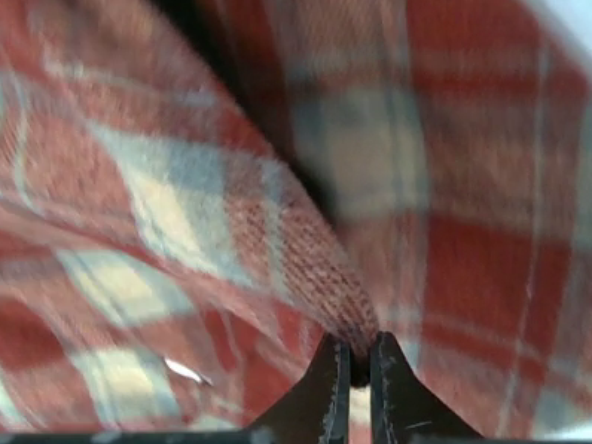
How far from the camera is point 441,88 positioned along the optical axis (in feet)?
0.635

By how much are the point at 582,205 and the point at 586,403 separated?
0.241 feet

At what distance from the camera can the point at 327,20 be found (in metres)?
0.198

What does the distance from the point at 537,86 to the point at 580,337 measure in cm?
8.7

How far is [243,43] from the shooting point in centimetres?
21.3

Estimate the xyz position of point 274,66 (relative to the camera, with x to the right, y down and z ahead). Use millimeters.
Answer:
(-7, -54, 212)

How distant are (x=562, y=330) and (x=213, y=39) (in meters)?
0.158

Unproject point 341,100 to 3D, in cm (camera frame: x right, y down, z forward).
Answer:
(1.6, -4.2, 20.8)

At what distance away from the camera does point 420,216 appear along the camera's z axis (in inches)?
8.36

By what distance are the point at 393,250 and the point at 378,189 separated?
23 mm

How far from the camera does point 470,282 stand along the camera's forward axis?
0.684 ft

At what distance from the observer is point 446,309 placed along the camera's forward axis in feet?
0.705

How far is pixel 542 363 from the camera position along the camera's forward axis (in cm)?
20.4

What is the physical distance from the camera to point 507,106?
0.186m
